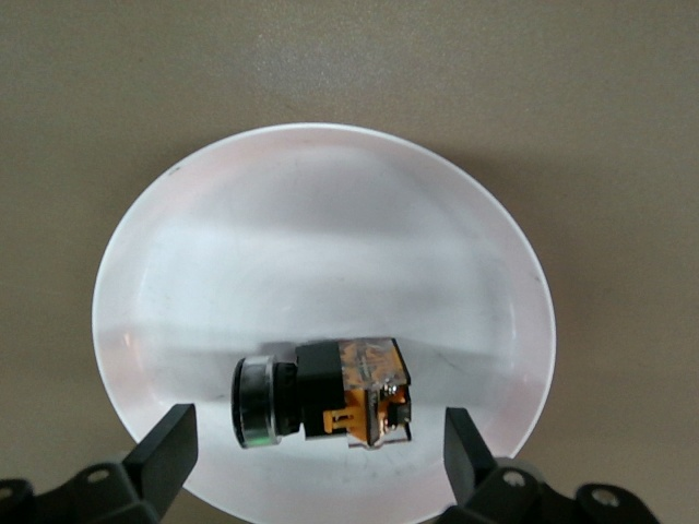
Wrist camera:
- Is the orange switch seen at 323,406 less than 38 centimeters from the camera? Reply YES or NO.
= YES
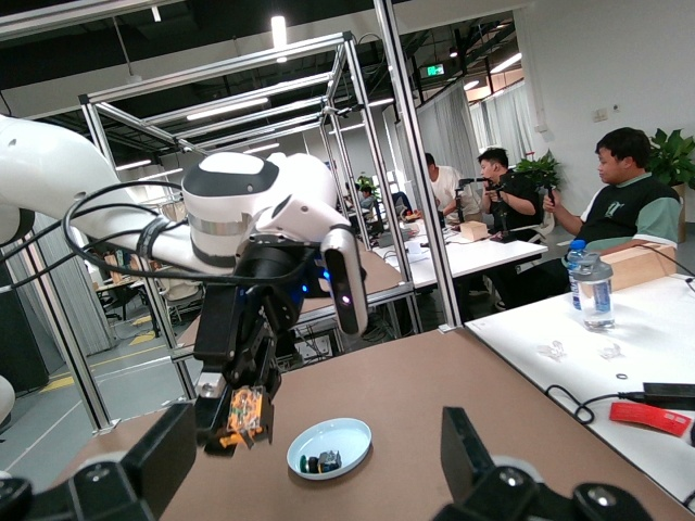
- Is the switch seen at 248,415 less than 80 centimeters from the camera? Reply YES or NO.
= YES
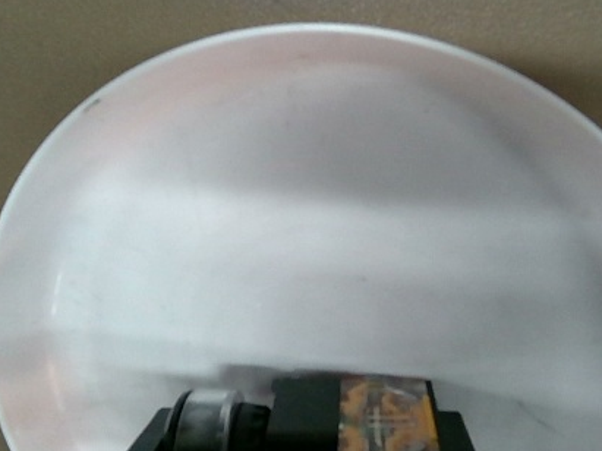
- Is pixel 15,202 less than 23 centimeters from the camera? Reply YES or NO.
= YES
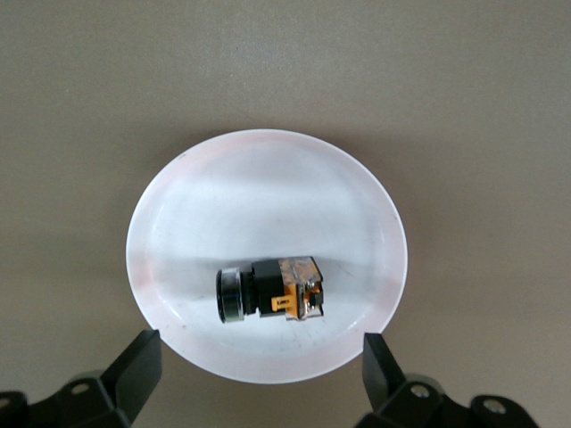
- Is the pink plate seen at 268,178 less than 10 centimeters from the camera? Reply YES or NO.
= NO
